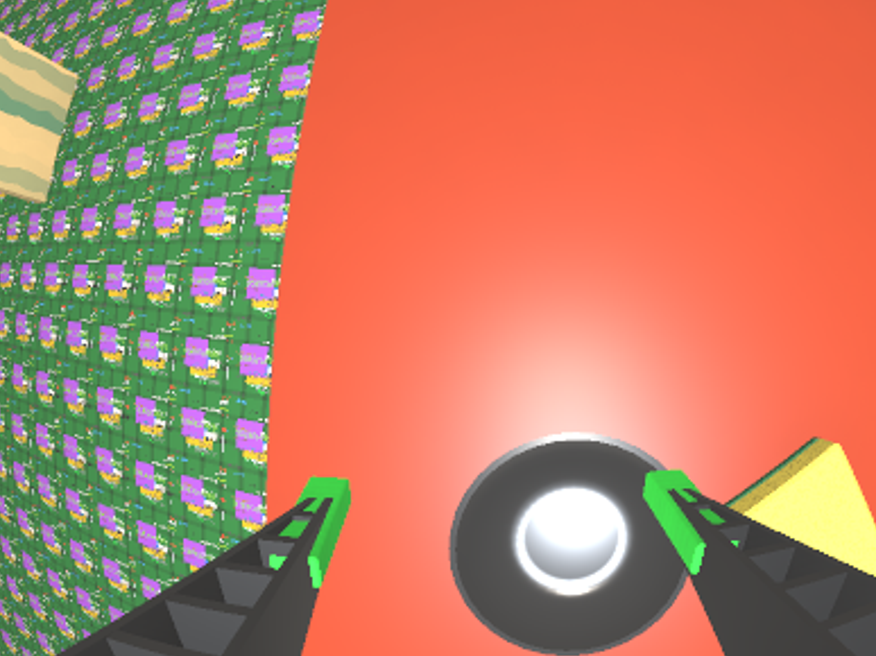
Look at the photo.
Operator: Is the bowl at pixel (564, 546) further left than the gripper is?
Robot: No
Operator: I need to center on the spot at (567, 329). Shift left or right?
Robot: Right
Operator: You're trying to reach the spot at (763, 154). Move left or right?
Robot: Right
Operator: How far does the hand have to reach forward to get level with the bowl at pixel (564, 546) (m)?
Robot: 0.089m
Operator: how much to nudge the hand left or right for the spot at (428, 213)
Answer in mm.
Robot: Left 25mm
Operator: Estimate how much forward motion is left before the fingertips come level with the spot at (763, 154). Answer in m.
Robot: 0.122m
